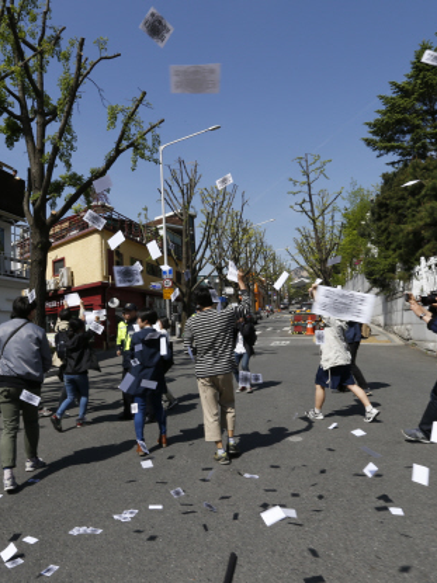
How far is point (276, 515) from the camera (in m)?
3.472
